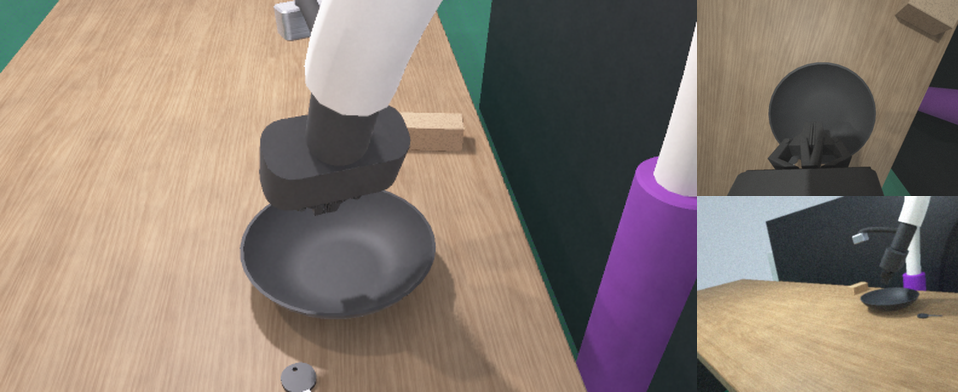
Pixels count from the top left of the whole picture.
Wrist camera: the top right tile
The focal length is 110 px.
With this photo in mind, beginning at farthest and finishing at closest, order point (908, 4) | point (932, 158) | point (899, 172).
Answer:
point (899, 172)
point (932, 158)
point (908, 4)

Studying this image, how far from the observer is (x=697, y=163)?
0.219m

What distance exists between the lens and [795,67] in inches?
7.46

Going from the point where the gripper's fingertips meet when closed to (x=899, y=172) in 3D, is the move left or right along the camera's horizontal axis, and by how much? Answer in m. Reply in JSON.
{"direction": "right", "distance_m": 0.402}

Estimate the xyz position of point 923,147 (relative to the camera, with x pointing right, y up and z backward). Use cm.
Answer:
(44.1, -22.7, -49.9)

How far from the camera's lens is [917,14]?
0.522 ft

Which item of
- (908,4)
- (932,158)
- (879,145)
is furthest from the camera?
(932,158)

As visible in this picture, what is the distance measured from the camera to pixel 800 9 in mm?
173

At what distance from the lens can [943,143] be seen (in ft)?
1.414

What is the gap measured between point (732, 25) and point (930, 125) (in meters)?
0.739

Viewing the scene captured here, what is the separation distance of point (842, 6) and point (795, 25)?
3.24 inches

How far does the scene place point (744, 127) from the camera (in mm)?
208

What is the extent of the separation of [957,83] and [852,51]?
1.782 feet

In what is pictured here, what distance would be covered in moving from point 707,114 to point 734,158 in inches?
3.99

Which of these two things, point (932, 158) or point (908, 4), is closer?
point (908, 4)

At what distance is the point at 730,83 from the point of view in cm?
19.1

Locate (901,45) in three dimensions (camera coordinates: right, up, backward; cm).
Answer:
(12.8, 9.1, -18.8)

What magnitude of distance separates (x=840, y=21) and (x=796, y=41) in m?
0.079

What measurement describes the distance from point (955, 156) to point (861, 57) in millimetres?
524

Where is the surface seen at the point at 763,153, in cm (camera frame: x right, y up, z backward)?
(-13.0, -11.3, -22.0)

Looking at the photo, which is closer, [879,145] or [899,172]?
[879,145]

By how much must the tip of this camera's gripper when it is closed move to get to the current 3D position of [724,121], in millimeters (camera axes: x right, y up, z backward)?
(-179, -9, -76)

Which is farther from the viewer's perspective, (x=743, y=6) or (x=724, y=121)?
(x=724, y=121)

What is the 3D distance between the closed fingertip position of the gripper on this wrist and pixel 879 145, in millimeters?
169

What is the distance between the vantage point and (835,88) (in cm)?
19.3

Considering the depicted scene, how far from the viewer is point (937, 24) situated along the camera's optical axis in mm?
163

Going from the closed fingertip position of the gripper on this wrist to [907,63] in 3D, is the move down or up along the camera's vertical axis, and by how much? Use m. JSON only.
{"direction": "up", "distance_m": 0.097}
